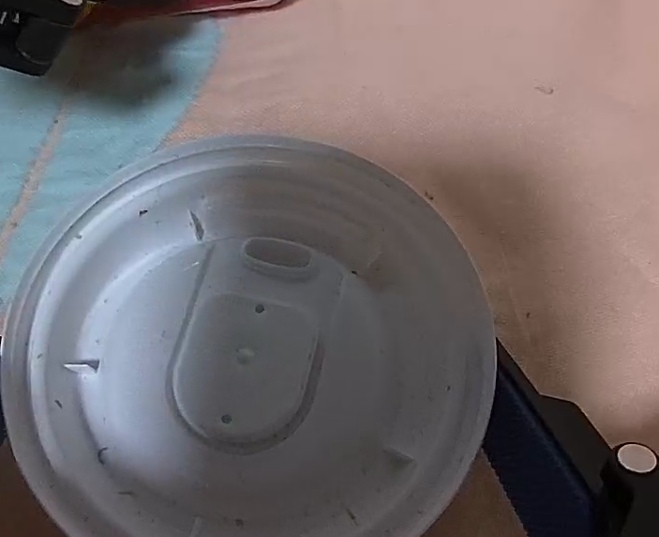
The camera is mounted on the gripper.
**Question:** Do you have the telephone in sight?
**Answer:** No.

**Question:** Give the pixel coordinates of the lid.
**Answer:** (x=247, y=371)

**Question:** What's the depth to the spot at (x=68, y=160) in cm?
**Answer:** 14.6 cm.

